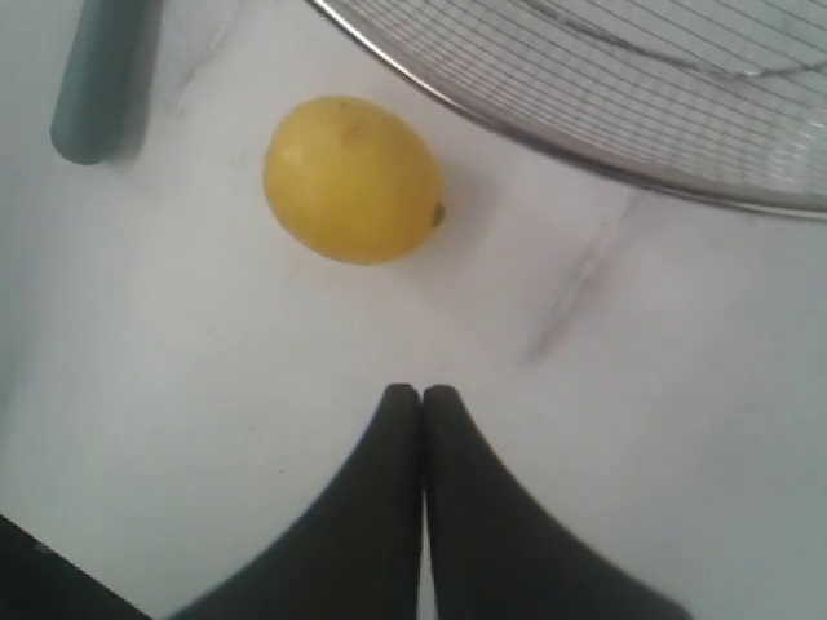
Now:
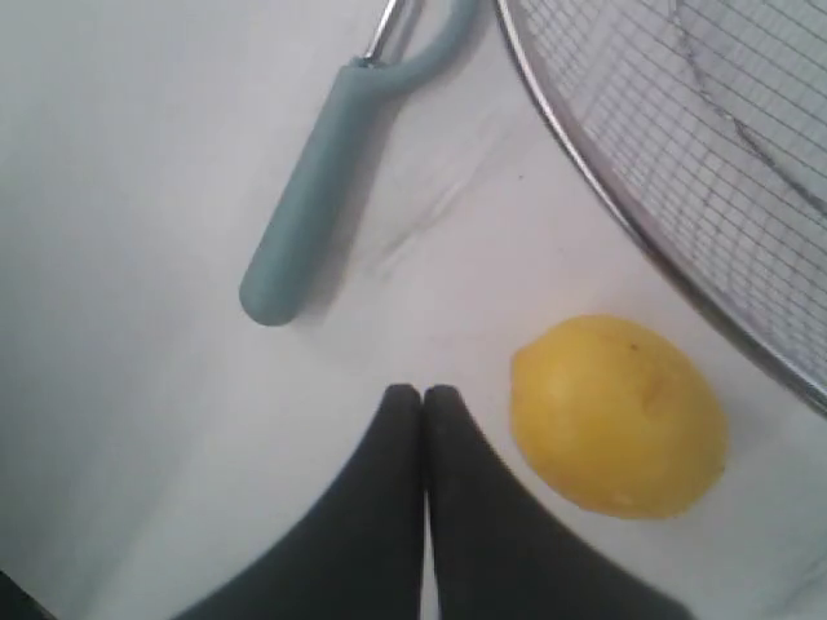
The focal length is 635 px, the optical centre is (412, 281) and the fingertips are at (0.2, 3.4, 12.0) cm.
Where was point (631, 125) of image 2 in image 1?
out of view
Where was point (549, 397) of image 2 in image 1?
[285, 160]
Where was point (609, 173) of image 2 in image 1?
out of view
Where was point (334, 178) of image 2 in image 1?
[118, 21]
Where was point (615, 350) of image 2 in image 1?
[329, 111]
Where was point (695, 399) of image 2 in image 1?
[397, 141]
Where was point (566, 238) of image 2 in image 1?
[318, 52]
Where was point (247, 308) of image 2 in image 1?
[60, 149]
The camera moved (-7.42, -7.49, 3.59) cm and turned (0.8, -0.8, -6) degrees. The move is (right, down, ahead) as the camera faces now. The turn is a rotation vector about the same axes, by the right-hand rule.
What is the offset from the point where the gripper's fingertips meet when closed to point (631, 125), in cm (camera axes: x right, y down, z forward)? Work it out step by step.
Same point in image 1: out of view, so can't triangulate
Depth by eye ≈ 20.1 cm
Right of the camera = (x - centre x) × depth / focal length = (631 - 412) × 20.1 / 635 = 6.9 cm
Down from the camera = (y - centre y) × depth / focal length = (125 - 281) × 20.1 / 635 = -4.9 cm
From the fingertips = (right, down, depth) - fingertips = (6.9, -4.9, 20.1) - (0.2, 3.4, 12.0) = (6.7, -8.3, 8.1) cm
If I closed now, would that point be between the fingertips? no
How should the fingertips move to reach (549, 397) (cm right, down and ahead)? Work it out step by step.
Same point in image 1: (285, 160)
Lens distortion: small
Without the rotation = (285, 160) rotated by (-0.8, 0.8, 6) degrees = (307, 157)
Parallax in x = 307 - 549 = -242 px
Pixels from centre = 307 - 412 = -105 px
Depth = (focal length × move right - pixels from centre × move ahead) / parallax = (635 × (-7.42) - (-105) × 3.59) / (-242) = (-4711.7 - (-376.95)) / (-242) = -4334.75 / (-242) = 17.9 cm
Right of the camera = (x - centre x) × depth / focal length = (549 - 412) × 17.9 / 635 = 3.9 cm
Down from the camera = (y - centre y) × depth / focal length = (397 - 281) × 17.9 / 635 = 3.3 cm
From the fingertips = (right, down, depth) - fingertips = (3.9, 3.3, 17.9) - (0.2, 3.4, 12.0) = (3.7, -0.1, 5.9) cm
If I closed now, would that point be between the fingertips? no
